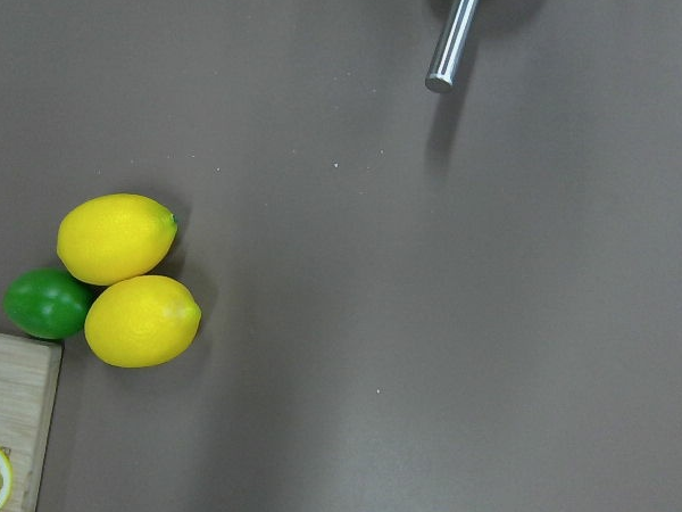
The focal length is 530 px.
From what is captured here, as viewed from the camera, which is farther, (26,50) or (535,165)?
(26,50)

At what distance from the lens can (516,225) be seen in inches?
15.32

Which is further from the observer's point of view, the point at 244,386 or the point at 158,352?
the point at 244,386

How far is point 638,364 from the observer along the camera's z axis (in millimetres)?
366

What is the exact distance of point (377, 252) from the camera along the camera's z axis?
15.88 inches

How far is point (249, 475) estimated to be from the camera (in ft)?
1.31

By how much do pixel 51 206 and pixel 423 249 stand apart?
12.53 inches

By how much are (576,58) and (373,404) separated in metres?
0.30

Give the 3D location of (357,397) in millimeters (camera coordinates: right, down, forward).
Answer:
(12, 106, 394)

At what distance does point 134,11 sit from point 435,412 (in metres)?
0.42

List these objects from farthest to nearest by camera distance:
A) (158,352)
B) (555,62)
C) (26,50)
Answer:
(26,50)
(555,62)
(158,352)

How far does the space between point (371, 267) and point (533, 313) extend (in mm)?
123

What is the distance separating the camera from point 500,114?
1.312ft

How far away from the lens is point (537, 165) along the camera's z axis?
39.2cm

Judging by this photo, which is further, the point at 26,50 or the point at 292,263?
the point at 26,50

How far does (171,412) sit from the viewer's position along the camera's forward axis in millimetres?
415

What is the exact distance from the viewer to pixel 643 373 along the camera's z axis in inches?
14.36

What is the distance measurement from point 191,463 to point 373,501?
0.14 metres

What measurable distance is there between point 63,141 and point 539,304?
1.364ft

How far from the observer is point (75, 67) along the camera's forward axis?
0.46 meters

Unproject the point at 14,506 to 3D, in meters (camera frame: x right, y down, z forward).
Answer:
(-0.256, 0.197, 0.410)

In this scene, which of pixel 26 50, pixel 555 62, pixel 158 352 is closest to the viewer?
pixel 158 352

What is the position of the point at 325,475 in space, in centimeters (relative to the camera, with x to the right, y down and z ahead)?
(-1.1, 16.3, 39.1)
